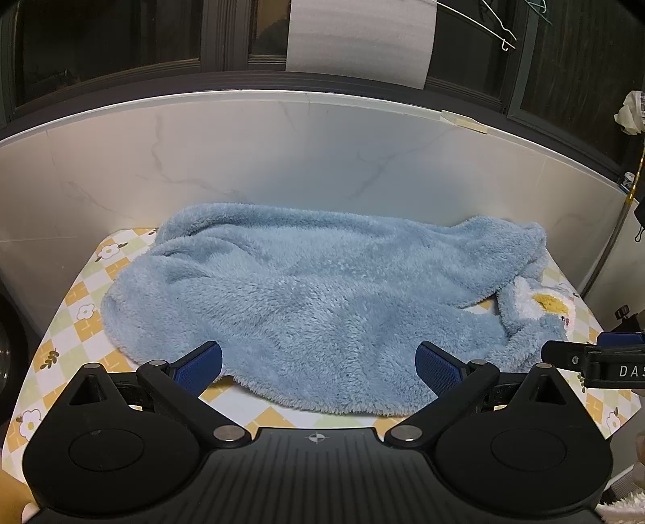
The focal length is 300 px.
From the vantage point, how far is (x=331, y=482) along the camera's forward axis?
4.6cm

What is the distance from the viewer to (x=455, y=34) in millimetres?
497

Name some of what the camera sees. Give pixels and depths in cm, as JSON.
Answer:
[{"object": "checked flower-print table cover", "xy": [81, 306], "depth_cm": 41.7}, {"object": "fluffy blue pants", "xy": [323, 298], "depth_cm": 39.1}]

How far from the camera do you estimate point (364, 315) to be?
37.7cm

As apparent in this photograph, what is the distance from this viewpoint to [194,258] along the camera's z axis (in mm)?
482

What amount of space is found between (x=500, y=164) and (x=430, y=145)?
180 millimetres

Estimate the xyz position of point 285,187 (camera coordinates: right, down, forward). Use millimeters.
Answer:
(-75, -165, 579)

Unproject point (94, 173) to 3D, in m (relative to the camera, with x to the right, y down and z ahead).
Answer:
(-0.498, -0.212, 0.487)

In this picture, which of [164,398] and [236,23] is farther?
[236,23]

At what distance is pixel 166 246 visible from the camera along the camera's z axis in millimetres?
476

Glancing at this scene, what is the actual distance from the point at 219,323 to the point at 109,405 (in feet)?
1.142

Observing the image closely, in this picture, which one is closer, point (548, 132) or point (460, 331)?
point (460, 331)

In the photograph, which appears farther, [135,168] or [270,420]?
[135,168]

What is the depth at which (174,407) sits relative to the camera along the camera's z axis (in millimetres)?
68

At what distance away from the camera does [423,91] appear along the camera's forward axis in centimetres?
56.1

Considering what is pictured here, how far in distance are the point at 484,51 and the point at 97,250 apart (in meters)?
1.045

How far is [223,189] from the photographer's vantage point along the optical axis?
56.9 cm

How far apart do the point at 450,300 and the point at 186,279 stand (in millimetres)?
429
